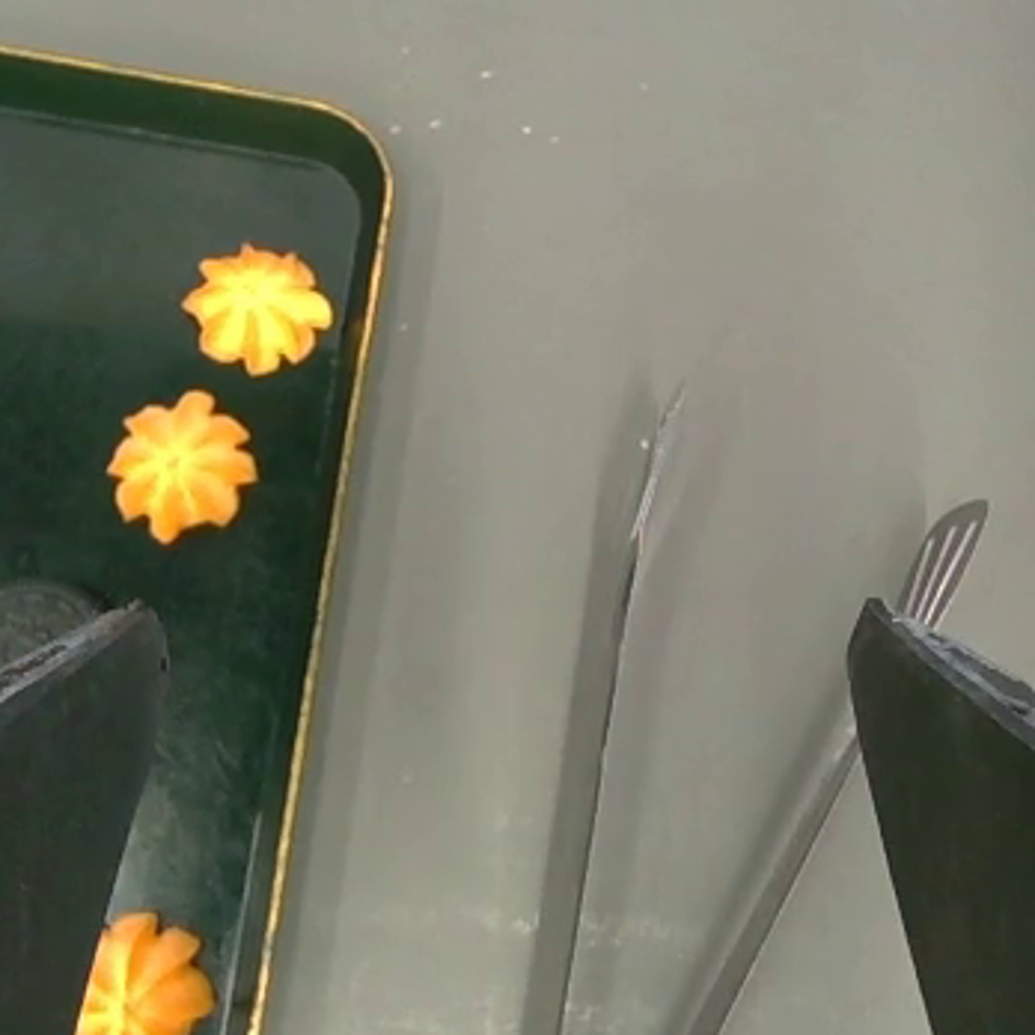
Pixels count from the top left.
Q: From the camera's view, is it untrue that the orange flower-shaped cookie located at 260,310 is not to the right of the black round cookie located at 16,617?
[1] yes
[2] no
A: 1
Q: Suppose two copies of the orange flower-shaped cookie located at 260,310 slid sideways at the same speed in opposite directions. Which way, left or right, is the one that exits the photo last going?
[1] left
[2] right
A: 2
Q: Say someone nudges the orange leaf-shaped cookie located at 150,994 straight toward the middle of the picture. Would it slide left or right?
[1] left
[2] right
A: 2
